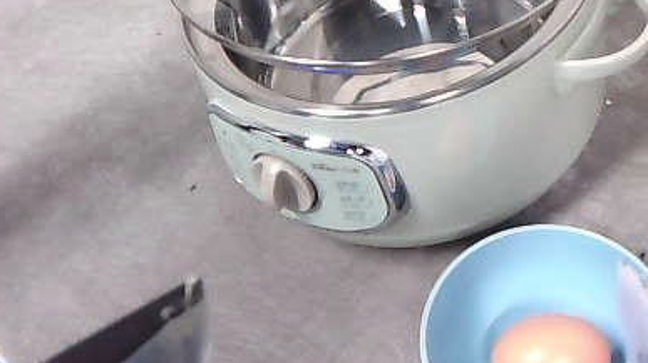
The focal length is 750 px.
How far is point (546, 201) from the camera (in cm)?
46.7
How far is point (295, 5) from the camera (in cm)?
48.5
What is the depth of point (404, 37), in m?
0.53
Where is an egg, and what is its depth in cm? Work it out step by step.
Location: (553, 358)
Edges: (489, 358), (612, 358)
Span in pixels = 612 - 489 = 123 px
Real span ≈ 6.0 cm
Depth = focal length * real span / span in pixels = 750 * 6.0 / 123 = 36.6 cm
